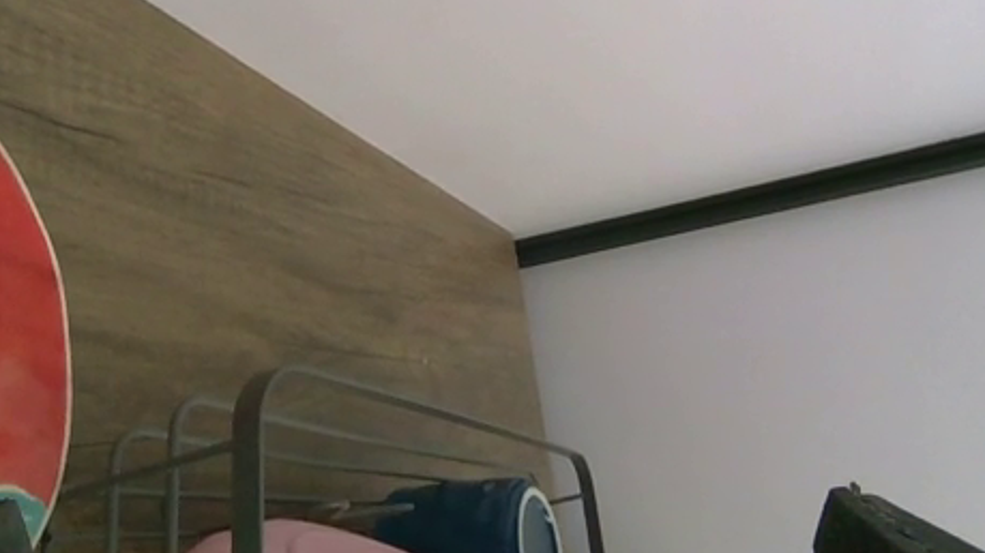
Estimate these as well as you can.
For someone facing the lens head-on, which arm, left or right, would have to reach across their body to touch the rack near (247, 536)? left
To slide the rack near (247, 536) toward the centre of the photo, which side of it should I push, right or left? left
